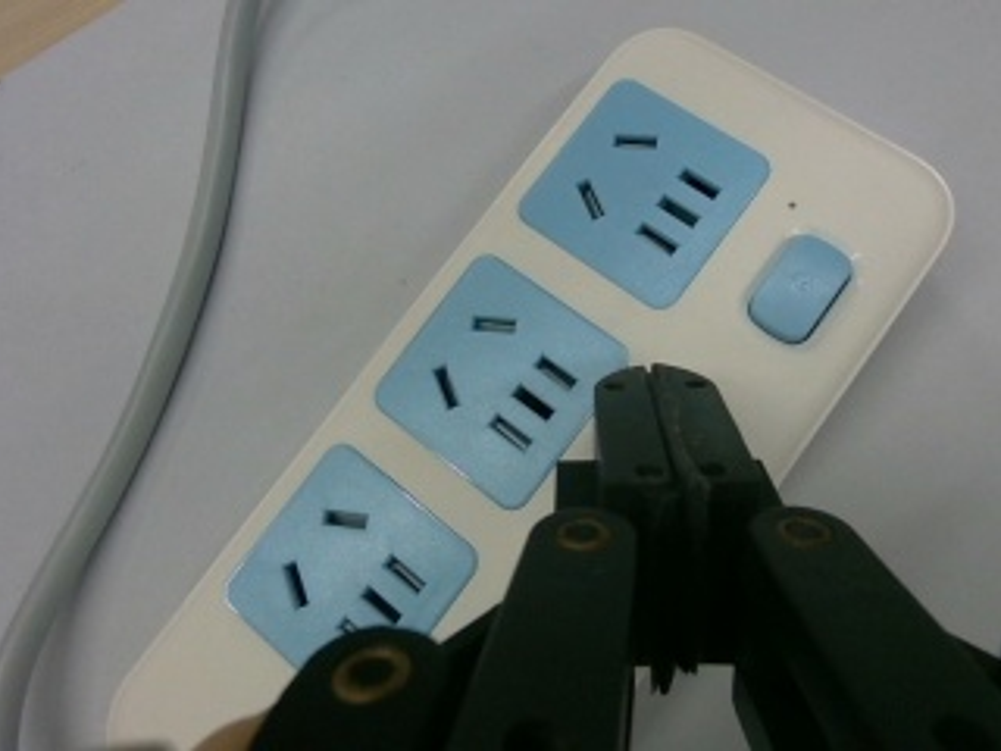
The blue switch at column 802, row 280 lies at a distance from the power strip at column 711, row 233 of about 18mm.
The blue switch measures 11mm across.
Measured along its longest side, the blue switch is about 18mm.
